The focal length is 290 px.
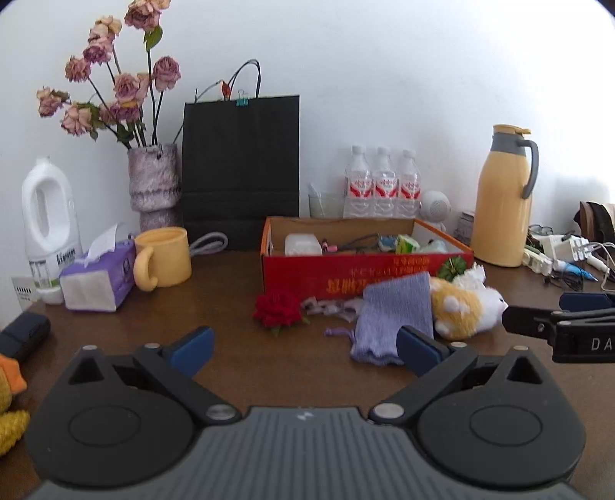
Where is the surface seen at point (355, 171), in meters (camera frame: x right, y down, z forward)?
(0.112, -0.198, 0.635)

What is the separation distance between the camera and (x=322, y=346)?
1.016 ft

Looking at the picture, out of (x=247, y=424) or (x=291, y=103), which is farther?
(x=291, y=103)

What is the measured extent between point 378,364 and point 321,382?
0.06 meters

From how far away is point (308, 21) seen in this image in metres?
0.54

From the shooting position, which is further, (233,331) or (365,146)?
(365,146)

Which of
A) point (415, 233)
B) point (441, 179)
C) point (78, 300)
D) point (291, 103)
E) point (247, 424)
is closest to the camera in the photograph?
point (247, 424)

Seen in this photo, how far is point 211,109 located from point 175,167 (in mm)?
157

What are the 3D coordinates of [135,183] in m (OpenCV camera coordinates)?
(-0.380, -0.165, 0.545)

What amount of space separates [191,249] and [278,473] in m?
0.56

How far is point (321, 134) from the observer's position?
64.5 cm

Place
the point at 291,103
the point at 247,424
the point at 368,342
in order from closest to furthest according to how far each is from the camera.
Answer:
the point at 247,424 → the point at 368,342 → the point at 291,103

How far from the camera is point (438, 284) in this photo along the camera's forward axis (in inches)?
13.10

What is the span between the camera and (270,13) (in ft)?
1.72

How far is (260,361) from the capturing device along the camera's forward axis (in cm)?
28.3

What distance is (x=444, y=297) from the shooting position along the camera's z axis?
0.30 m

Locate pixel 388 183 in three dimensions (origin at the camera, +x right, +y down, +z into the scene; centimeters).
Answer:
(19.0, -17.3, 63.6)

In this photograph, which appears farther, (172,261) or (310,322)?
(172,261)

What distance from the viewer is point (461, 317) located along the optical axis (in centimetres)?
28.4

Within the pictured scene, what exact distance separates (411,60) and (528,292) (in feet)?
2.01

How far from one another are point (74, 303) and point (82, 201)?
1.700ft

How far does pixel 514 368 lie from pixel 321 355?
0.24 m

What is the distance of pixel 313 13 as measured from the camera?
529 mm
